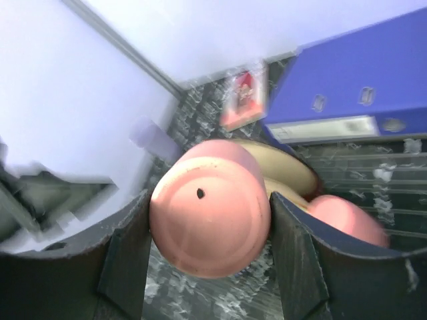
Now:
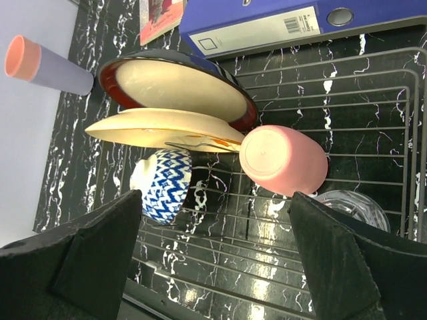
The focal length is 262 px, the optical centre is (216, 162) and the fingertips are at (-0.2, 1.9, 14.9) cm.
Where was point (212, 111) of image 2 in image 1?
[287, 184]
